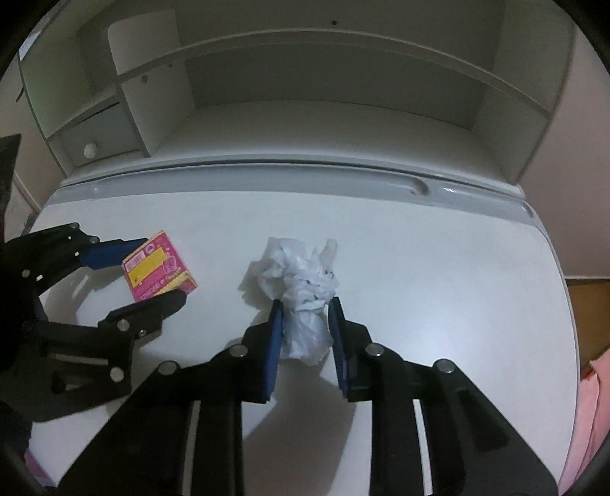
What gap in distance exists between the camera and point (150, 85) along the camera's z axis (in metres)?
0.188

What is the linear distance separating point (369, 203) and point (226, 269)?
0.119 m

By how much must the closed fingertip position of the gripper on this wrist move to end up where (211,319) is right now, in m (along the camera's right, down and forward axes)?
(-0.059, 0.006, 0.000)

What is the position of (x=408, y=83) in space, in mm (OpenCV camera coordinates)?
(150, -245, 256)

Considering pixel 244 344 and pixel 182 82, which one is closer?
pixel 244 344

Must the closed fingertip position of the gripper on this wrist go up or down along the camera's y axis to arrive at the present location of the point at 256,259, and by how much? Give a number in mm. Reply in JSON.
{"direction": "up", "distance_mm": 30}

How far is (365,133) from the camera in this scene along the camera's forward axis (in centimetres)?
24.4

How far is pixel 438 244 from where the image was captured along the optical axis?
0.160m

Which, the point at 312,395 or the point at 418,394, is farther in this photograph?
the point at 312,395

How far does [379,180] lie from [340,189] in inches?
1.60

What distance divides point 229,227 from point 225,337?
0.080 meters

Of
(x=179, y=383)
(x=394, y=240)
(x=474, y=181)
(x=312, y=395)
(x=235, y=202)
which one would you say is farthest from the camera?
(x=474, y=181)

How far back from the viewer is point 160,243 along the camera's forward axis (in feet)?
0.453

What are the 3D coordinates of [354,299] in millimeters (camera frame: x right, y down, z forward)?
(29, 30, 138)

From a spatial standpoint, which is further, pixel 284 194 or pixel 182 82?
pixel 182 82

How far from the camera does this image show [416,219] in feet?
0.567

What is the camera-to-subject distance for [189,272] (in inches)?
5.27

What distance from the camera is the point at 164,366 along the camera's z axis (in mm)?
65

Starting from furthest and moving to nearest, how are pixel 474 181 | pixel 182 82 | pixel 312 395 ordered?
1. pixel 182 82
2. pixel 474 181
3. pixel 312 395

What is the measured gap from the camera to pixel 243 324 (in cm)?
12.8

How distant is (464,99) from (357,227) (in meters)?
0.320

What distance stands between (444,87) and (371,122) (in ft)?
0.495

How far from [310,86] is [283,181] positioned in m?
0.202

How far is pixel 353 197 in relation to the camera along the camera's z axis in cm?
18.5

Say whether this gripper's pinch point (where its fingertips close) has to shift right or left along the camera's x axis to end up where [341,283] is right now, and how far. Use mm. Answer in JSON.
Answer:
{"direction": "right", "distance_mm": 21}

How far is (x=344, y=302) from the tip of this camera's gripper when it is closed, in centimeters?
2.3

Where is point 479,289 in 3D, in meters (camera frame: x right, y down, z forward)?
(0.129, 0.030, 0.138)
